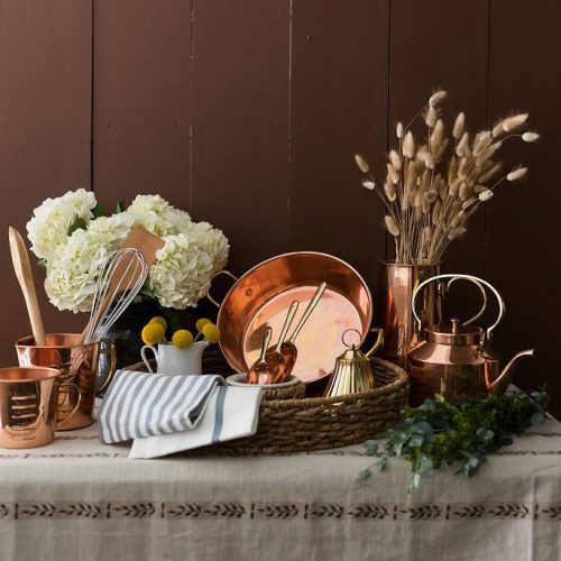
(1) For my lab report, what is the width of the copper saucepan? Answer in m.
Solution: 0.31 m
(2) how far away is the folded cloth seen at (212, 424) from the camera in this shot
Answer in m.
Solution: 2.16 m
(3) Tell me the distance from the viewpoint to the copper saucepan. Answer in m.
Solution: 2.67 m
(4) Looking at this photo, what's the depth of the woven seagrass basket? Answer in m.
Solution: 2.19 m
(5) Tell me how far into the scene the eucalyptus garland sits, measured from the camera. Answer in m.
Solution: 2.16 m
(6) what is distance of the hydrangea bouquet to the camera
Answer in m.
Solution: 2.48 m
(7) Which is the longer object end to end, the hydrangea bouquet or the eucalyptus garland?
Solution: The hydrangea bouquet
